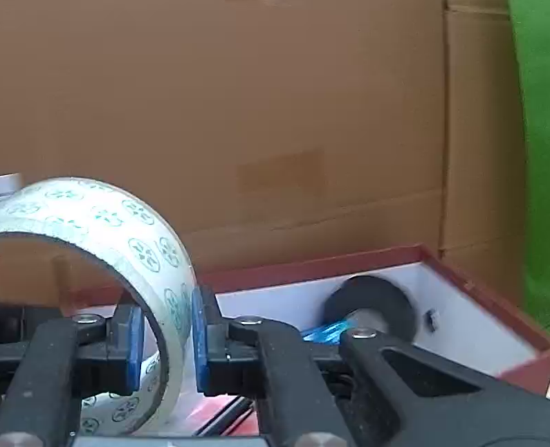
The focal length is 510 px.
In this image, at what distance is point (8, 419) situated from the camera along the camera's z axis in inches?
2.31

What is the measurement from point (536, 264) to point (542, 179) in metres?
0.074

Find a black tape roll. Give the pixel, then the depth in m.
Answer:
[371, 303], 0.365 m

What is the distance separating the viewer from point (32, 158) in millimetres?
298

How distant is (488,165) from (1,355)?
16.81 inches

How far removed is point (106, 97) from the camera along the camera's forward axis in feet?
0.989

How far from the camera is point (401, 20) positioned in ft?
1.168

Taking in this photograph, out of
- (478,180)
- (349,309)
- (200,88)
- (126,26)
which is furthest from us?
(478,180)

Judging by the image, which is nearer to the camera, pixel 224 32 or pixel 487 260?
pixel 224 32

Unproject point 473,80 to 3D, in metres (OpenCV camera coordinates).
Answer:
(0.169, -0.113, 0.396)

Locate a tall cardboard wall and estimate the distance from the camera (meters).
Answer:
(170,33), 0.301 meters

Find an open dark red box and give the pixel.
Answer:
[480,337]

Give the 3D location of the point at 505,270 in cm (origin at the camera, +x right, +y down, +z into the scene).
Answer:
(22.9, 4.9, 47.1)

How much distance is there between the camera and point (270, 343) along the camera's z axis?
9.3 centimetres

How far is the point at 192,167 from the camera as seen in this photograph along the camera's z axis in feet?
1.105

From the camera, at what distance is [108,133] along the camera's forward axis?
310 mm

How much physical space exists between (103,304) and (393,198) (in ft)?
0.769

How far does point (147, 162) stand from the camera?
0.325 m

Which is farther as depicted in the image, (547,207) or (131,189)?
(547,207)

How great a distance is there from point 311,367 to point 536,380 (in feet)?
0.786
